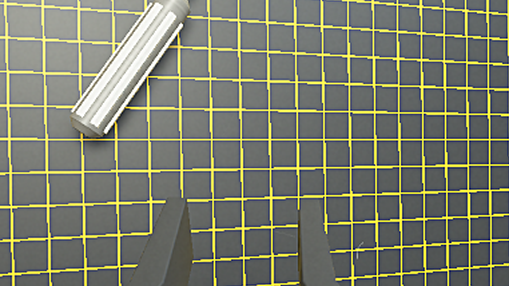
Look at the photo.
Operator: How far does the camera sit from the screwdriver located at column 136, row 55? Tell me briefly.
Robot: Roughly 22.3 cm from the viewpoint.
Operator: fingertips to point column 334, row 234, forward component along the gripper's axis only? Tell me briefly.
Robot: Looks like 10.2 cm.
Operator: What left-right shift would put the TCP in line with the screwdriver located at column 136, row 55? Reply in plain English.
Robot: Roughly 4.9 cm left for the screwdriver located at column 136, row 55.
Operator: how do i move the hand so it points straight at point column 334, row 234, left/right and up/down
Tell me briefly.
Robot: About 3.3 cm right and 8.0 cm down.
Operator: How far up or down in the gripper frame must the TCP shift to be aligned with the screwdriver located at column 136, row 55? Tell me briefly.
Robot: Approximately 0.9 cm up.
